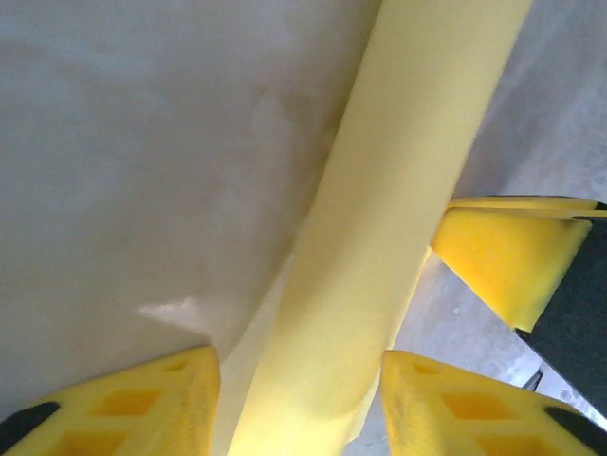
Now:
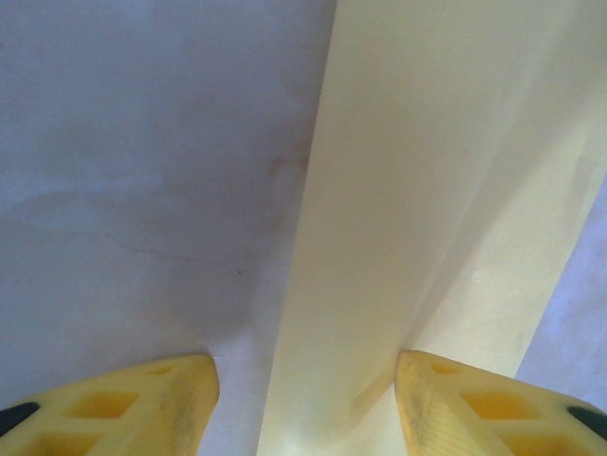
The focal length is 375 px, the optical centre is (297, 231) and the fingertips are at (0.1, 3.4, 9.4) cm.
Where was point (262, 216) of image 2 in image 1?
[238, 142]
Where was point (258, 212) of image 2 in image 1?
[236, 137]
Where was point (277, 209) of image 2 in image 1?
[252, 138]
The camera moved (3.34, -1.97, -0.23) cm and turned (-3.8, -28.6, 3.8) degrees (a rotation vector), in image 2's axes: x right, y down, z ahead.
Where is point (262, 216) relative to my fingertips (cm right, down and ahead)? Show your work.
Same point in image 1: (238, 142)
Lens distortion: small
Without the rotation = (238, 142) rotated by (3.8, 28.6, -3.8) degrees = (424, 108)
Shift in x = 424 − 262 = 162 px
Pixels from centre = 424 − 297 = 127 px
Depth = (focal length × move right − pixels from centre × move ahead) / shift = (375 × 3.34 − 127 × (-0.23)) / 162 = (1252.5 − (-29.21)) / 162 = 1281.71 / 162 = 7.9 cm
Right of the camera = (x − centre x) × depth / focal length = (262 − 297) × 7.9 / 375 = -0.7 cm
Down from the camera = (y − centre y) × depth / focal length = (216 − 231) × 7.9 / 375 = -0.3 cm
Offset = (right, down, depth) − fingertips = (-0.7, -0.3, 7.9) − (0.1, 3.4, 9.4) = (-0.8, -3.7, -1.5) cm
Would the fingertips close on that exact spot? no
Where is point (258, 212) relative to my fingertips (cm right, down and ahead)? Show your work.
Same point in image 1: (236, 137)
Lens distortion: small
Without the rotation = (236, 137) rotated by (3.8, 28.6, -3.8) degrees = (422, 103)
Shift in x = 422 − 258 = 164 px
Pixels from centre = 422 − 297 = 125 px
Depth = (focal length × move right − pixels from centre × move ahead) / shift = (375 × 3.34 − 125 × (-0.23)) / 164 = (1252.5 − (-28.75)) / 164 = 1281.25 / 164 = 7.8 cm
Right of the camera = (x − centre x) × depth / focal length = (258 − 297) × 7.8 / 375 = -0.8 cm
Down from the camera = (y − centre y) × depth / focal length = (212 − 231) × 7.8 / 375 = -0.4 cm
Offset = (right, down, depth) − fingertips = (-0.8, -0.4, 7.8) − (0.1, 3.4, 9.4) = (-0.9, -3.8, -1.6) cm
Would the fingertips close on that exact spot? no
